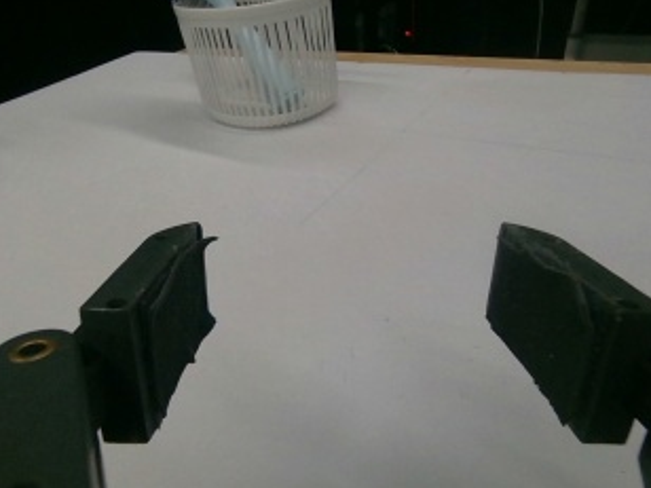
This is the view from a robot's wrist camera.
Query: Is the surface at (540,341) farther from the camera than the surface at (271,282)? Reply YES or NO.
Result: NO.
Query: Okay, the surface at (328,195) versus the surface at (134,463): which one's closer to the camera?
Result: The surface at (134,463).
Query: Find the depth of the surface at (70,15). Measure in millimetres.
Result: ~810 mm.
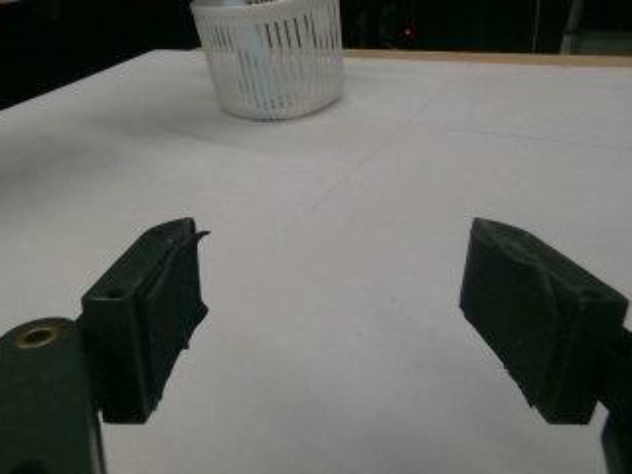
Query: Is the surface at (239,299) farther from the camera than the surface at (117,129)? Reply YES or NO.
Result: NO.
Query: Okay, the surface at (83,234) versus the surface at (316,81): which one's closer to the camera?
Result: The surface at (83,234).
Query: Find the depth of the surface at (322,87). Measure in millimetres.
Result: ~366 mm.
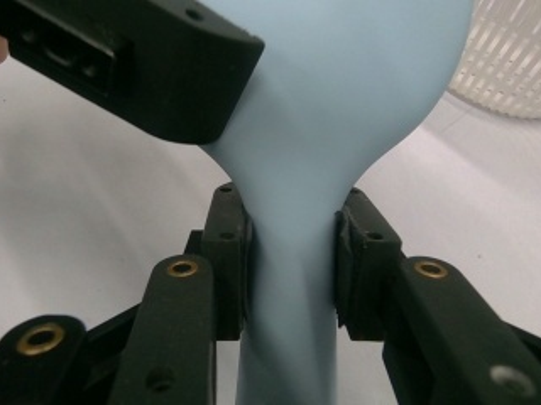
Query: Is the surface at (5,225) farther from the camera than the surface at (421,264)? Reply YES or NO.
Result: YES.
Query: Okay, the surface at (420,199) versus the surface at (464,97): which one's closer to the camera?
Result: The surface at (420,199).
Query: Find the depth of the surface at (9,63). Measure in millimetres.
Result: ~240 mm.
